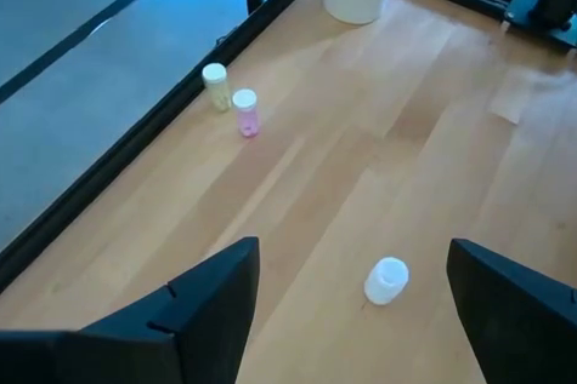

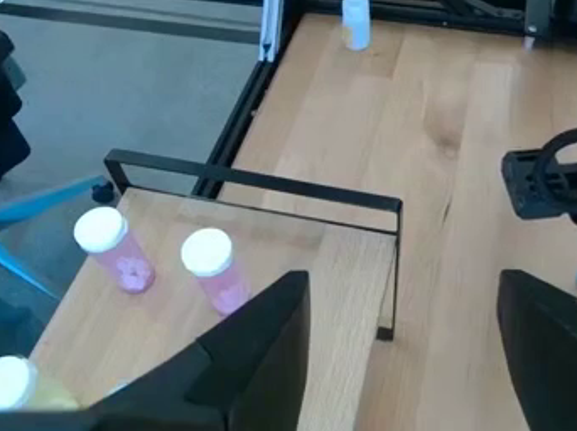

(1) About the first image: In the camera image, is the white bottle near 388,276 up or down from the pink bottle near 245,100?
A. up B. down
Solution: B
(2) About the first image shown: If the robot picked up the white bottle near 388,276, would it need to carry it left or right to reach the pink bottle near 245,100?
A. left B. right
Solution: A
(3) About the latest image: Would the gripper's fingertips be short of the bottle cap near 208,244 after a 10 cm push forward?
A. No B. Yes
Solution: B
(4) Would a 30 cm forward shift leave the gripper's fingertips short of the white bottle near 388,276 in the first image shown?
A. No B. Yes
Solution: A
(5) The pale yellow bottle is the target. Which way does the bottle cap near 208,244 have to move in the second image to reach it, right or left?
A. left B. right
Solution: A
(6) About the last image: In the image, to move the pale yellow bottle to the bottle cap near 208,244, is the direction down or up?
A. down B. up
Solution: B
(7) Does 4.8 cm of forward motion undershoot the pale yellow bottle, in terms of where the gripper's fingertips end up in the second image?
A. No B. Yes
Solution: B
